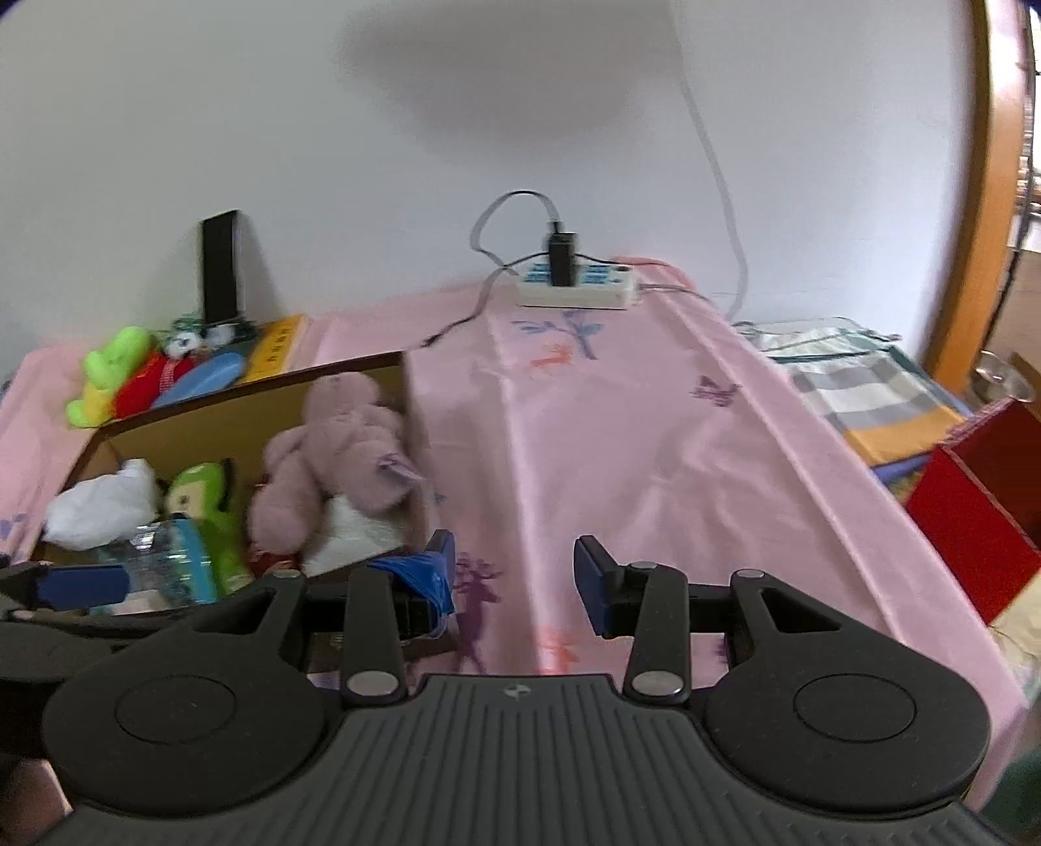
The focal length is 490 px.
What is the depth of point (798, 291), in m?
0.841
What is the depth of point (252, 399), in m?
0.358
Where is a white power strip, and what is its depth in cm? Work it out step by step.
Location: (605, 286)
Edge pixels: (515, 283), (637, 286)
Apparent span = √((637 − 515)² + (286 − 283)²) = 122 px
Actual span ≈ 16.6 cm
Depth = focal length × actual span ÷ apparent span = 490 × 16.6 ÷ 122 = 66.7 cm
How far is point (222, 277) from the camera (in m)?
0.567
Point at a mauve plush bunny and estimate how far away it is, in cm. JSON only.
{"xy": [363, 462], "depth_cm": 23.6}
